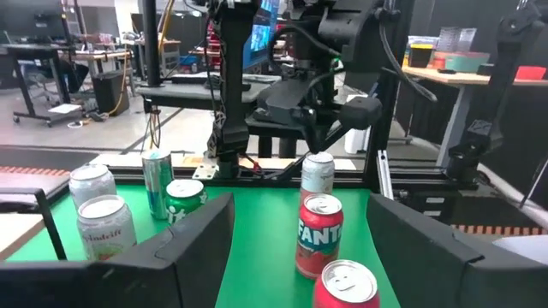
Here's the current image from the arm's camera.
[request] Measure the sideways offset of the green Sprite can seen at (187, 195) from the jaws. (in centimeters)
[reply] Roughly 14.4cm left.
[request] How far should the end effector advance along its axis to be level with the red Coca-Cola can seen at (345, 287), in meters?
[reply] That'd be 0.115m.
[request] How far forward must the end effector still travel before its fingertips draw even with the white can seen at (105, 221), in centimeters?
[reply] The white can seen at (105, 221) is 21.4cm ahead.
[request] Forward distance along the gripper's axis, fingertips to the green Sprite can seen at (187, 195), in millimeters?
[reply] Around 270mm to go.
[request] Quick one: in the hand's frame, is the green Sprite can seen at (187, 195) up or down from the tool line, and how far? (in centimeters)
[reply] Move 14.0cm down.
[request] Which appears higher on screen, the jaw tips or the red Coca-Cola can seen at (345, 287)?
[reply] In the shot, the jaw tips appear higher than the red Coca-Cola can seen at (345, 287).
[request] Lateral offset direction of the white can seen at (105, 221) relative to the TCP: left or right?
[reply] Left, no doubt.
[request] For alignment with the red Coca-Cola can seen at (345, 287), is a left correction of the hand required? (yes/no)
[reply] No.
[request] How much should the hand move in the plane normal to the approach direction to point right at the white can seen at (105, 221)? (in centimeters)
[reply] It's 23.6cm left and 14.8cm down in the gripper's frame.
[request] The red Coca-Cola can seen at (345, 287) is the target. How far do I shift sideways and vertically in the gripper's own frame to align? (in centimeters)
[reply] Move 5.7cm right and 15.8cm down.
